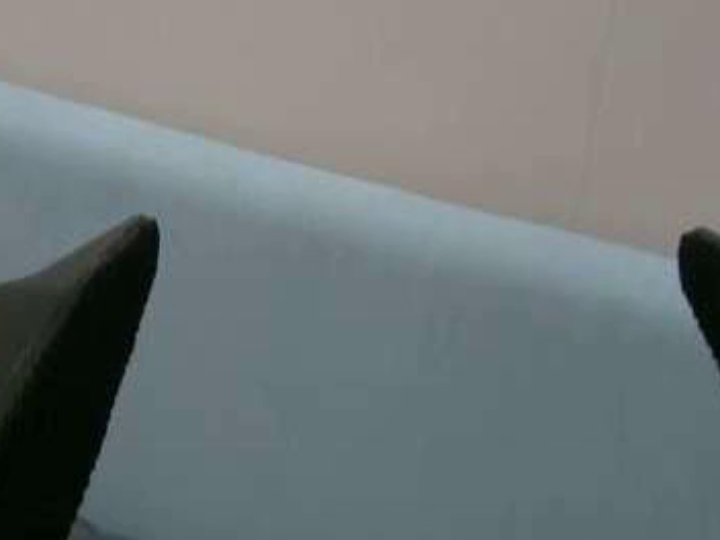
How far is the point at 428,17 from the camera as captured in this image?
77.9cm

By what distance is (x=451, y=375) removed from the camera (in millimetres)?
620

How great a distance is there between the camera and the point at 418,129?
0.807 m

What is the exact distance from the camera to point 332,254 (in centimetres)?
61.5

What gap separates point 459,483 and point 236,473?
24.4 centimetres

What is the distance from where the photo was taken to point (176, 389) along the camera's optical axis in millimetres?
737

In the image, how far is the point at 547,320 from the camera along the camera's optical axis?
58.1 centimetres

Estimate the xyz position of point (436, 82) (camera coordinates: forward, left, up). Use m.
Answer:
(0.791, -0.091, 0.168)

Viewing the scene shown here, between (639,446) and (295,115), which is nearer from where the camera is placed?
(639,446)

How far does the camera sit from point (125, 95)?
88.2 centimetres

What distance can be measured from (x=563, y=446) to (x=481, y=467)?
7.8cm

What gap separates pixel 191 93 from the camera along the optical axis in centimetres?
86.1

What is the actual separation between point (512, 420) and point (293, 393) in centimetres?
22.0

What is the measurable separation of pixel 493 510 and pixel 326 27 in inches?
18.11

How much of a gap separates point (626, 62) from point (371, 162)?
12.14 inches

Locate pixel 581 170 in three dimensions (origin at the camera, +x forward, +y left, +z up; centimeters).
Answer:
(77.4, -25.9, 8.7)

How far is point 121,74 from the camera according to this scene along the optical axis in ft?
2.880

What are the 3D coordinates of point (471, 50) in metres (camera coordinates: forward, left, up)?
(0.776, -0.130, 0.194)

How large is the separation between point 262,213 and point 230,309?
0.312ft
